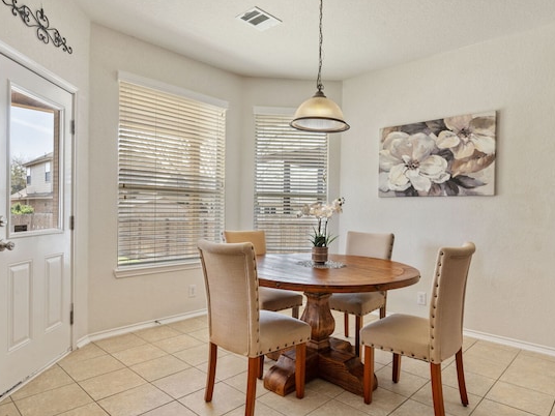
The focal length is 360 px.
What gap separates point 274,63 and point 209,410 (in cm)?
323

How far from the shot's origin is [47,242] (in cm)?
260

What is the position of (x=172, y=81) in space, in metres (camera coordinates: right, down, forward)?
(-1.04, -1.26, 3.62)

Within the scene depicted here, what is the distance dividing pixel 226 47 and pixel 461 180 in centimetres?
255

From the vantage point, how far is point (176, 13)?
2885mm

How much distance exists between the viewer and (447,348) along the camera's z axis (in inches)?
74.5

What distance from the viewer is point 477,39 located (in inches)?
123

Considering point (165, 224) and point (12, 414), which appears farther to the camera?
point (165, 224)

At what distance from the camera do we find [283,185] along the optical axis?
427cm

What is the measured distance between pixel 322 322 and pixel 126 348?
5.35ft

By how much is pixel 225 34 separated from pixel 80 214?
1.96 m

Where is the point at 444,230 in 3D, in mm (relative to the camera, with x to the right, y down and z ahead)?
(1615, 215, 3411)

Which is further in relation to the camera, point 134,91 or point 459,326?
point 134,91

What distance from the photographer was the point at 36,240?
2.50m

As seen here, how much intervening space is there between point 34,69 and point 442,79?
3367 millimetres

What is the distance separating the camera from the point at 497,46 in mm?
3095

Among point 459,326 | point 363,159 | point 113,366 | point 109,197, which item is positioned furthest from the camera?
point 363,159

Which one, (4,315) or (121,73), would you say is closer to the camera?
(4,315)

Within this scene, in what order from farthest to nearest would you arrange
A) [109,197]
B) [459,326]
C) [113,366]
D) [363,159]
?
[363,159] > [109,197] > [113,366] > [459,326]

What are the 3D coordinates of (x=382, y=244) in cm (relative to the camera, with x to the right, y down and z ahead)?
(93, 32, 313)

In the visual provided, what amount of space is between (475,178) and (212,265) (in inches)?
99.3

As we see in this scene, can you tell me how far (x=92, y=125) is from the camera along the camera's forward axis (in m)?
3.12

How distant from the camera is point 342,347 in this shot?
255cm
